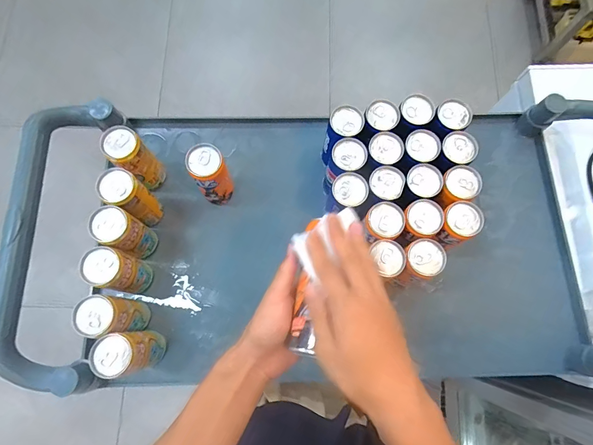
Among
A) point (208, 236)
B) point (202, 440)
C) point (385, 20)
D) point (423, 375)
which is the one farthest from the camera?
point (385, 20)

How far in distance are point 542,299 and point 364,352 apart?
48.8 centimetres

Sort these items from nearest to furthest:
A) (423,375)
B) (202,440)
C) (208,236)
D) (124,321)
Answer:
(202,440), (124,321), (423,375), (208,236)

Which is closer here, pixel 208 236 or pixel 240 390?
pixel 240 390

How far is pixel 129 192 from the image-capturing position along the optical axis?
0.520 metres

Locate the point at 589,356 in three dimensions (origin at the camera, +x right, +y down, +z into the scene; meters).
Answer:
(0.458, 0.210, 0.556)

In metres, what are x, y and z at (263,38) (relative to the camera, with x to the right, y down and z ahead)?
(-0.174, -0.954, 1.846)

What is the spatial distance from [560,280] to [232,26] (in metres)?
1.811

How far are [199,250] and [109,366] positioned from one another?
249 mm

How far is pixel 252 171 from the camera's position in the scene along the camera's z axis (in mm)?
692

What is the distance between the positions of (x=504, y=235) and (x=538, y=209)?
0.081 m

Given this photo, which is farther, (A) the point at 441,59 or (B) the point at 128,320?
(A) the point at 441,59

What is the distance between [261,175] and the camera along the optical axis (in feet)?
2.297

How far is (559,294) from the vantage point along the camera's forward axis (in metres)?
0.622

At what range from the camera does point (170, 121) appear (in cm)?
71.7

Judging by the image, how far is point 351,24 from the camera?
1.825 m

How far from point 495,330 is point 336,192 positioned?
1.237 ft

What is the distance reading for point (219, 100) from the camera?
1.813m

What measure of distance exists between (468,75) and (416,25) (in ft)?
1.194

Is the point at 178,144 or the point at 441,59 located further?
the point at 441,59

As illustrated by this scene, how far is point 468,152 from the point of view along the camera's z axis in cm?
54.8

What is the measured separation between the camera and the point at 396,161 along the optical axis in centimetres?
54.5

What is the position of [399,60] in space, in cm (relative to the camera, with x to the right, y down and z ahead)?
(54.3, -85.5, 188.1)
